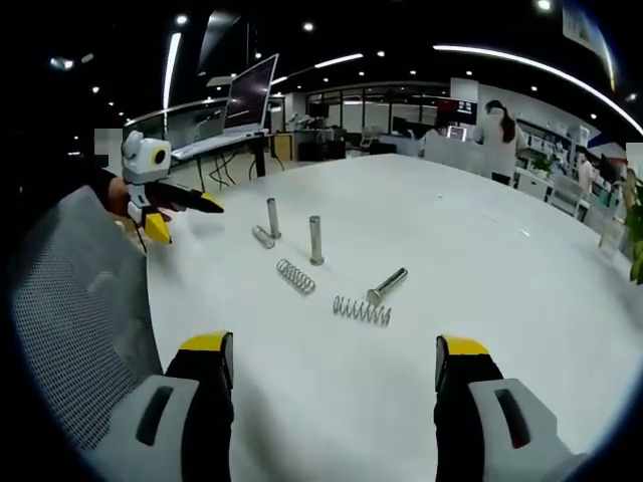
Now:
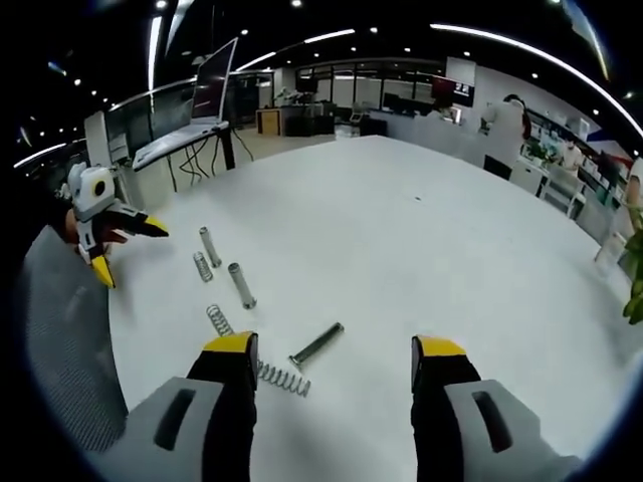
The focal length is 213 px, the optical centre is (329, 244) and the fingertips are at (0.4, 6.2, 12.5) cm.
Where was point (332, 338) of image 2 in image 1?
[399, 279]
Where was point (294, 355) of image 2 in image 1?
[375, 289]
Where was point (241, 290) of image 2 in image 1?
[314, 246]
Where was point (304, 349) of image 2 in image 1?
[383, 285]
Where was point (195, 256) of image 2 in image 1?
[253, 229]
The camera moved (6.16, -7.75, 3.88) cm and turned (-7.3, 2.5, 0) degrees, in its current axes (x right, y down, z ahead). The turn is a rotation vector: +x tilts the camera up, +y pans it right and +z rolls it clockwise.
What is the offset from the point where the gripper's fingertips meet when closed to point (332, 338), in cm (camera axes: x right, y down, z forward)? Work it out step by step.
In image 1: (399, 279)
Lens distortion: small
Without the rotation = (399, 279) rotated by (7.3, -2.5, 0) degrees = (388, 251)
Shift in y = 251 - 338 = -87 px
Pixels from centre = 251 - 244 = 7 px
Depth = (focal length * move down - pixels from centre * move ahead) / shift = (213 * (-7.75) - 7 * 3.88) / (-87) = (-1650.75 - 27.16) / (-87) = -1677.91 / (-87) = 19.3 cm
Right of the camera: about 0.3 cm
Down from the camera: about 9.1 cm
From the fingertips = (right, down, depth) - fingertips = (0.3, 9.1, 19.3) - (0.4, 6.2, 12.5) = (-0.1, 2.9, 6.8) cm
If I closed now, would that point be between the fingertips? no
